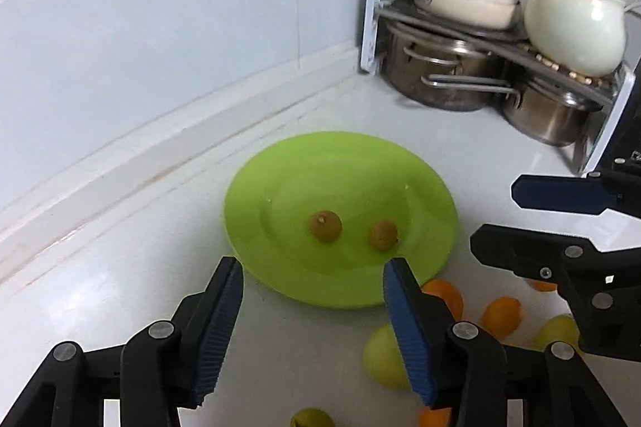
Input: If something were placed exactly halfway between the green apple and the white jar, would it appear to the right of the green apple?
[A] no
[B] yes
Output: B
Input: If someone wrongly assumed the white jar and the green apple were equally far from the camera, would they underestimate or overestimate how big the white jar is compared with the green apple?
[A] overestimate
[B] underestimate
Output: B
Input: If this image were a map with north pointing up, which of the white jar or the green apple would lie further north?
[A] the green apple
[B] the white jar
Output: B
Input: In a coordinate system for this image where y increases upward, would the green apple get a higher y value than the white jar?
[A] yes
[B] no
Output: B
Input: Someone behind the camera has a finger on the green apple. Should I tell them to slide it right or left to reach the white jar?
[A] right
[B] left
Output: A
